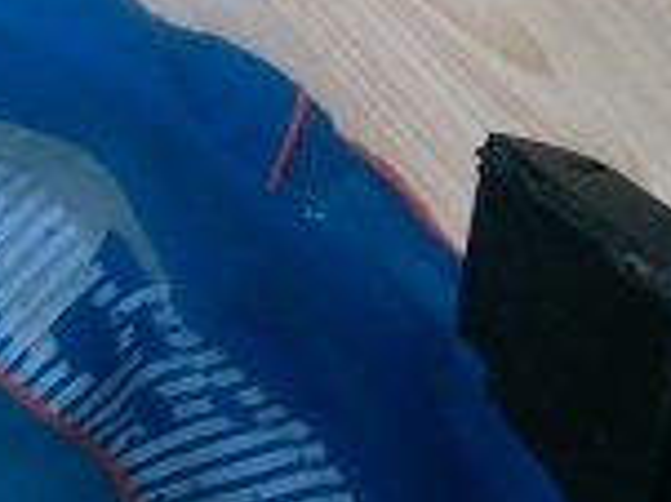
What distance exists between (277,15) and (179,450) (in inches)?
4.60

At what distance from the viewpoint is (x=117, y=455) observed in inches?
6.56

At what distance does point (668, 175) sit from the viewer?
0.268 metres

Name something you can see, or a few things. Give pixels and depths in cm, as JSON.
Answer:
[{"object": "cap", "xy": [179, 295], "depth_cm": 15.2}]

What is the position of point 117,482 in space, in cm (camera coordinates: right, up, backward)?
(-3.7, -4.0, -16.7)

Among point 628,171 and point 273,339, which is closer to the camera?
point 273,339

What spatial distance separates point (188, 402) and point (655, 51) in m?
0.173

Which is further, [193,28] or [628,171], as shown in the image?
[628,171]

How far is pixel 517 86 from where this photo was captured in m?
0.257

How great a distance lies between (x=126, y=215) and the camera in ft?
0.493

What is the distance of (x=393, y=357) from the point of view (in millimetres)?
158

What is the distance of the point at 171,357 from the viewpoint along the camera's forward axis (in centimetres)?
15.9

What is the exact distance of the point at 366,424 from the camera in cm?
15.5

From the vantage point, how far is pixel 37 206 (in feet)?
0.509

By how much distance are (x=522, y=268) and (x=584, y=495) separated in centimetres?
2.1

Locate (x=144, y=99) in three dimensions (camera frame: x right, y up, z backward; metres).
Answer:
(-0.030, 0.024, -0.150)

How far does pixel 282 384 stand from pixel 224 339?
1.1 centimetres
